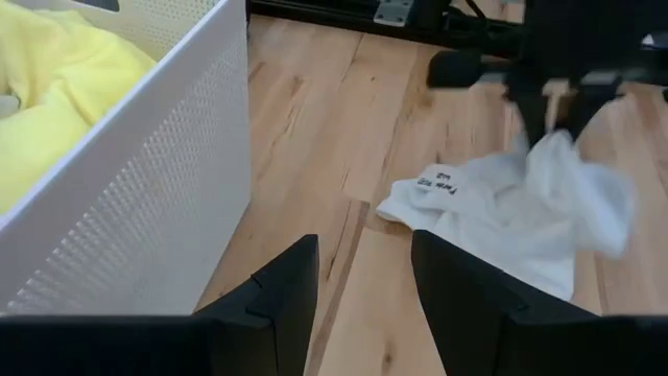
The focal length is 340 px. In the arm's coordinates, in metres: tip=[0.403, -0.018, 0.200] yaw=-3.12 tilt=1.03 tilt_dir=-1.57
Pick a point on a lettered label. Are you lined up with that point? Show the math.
Lettered label: at (438, 183)
Spot straight below the gripper: below the image
Gap right in the image: about 0.101 m
Gap up in the image: about 0.173 m
Image right, in the arm's axes = (cos(yaw), sin(yaw)) = (cos(-3.12), sin(-3.12)) = (-1.000, -0.022)
Image up, in the arm's axes = (-sin(yaw), cos(yaw)) = (0.022, -1.000)
Move = gap right * image right + gap up * image up = 0.101 * (-1.000, -0.022) + 0.173 * (0.022, -1.000) = (-0.097, -0.175) m
New position = tip + move = (0.403, -0.018) + (-0.097, -0.175) = (0.306, -0.193) m
Distance to move = sqrt((-0.097)^2 + (-0.175)^2) = 0.200 m
Lined up (within 0.02 m)? 0.200 >= 0.02, so no
